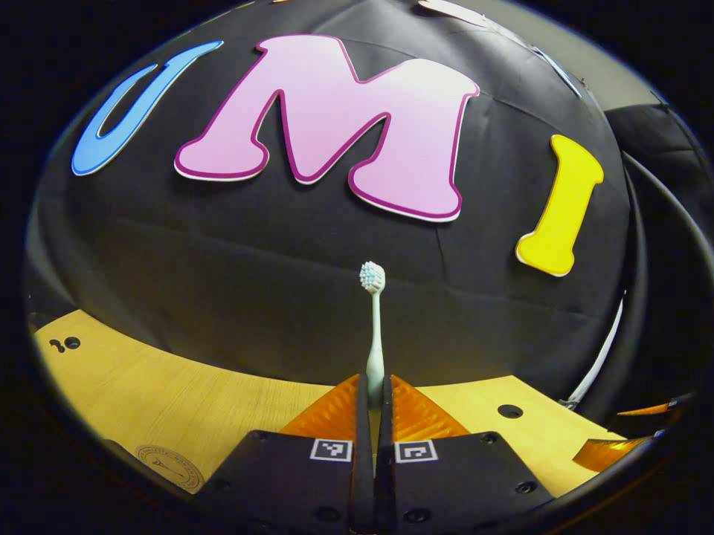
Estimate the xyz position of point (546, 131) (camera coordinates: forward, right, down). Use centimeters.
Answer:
(25.6, 33.0, -28.6)

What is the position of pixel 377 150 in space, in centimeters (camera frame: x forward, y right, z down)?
(25.2, 2.1, -15.9)

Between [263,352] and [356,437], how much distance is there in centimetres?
29.8

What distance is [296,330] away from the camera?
0.313 metres

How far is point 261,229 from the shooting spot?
26.4 cm

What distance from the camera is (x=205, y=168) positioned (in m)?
0.221

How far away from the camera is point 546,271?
327 millimetres

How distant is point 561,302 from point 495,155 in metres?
0.357

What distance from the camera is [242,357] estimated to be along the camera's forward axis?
1.037 feet

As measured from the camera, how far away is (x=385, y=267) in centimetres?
29.7

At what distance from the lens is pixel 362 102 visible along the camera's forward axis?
0.743 feet

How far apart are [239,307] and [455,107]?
16.98 inches

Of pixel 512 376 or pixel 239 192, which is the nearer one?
pixel 239 192

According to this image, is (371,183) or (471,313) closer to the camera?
(371,183)

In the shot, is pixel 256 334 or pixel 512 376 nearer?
pixel 256 334

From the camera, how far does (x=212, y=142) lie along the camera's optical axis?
0.210 m

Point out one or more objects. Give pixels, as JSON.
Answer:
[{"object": "tabletop", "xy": [148, 386]}, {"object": "coaster", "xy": [170, 466]}, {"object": "toothbrush", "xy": [374, 326]}]

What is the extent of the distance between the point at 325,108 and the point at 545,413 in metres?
0.678
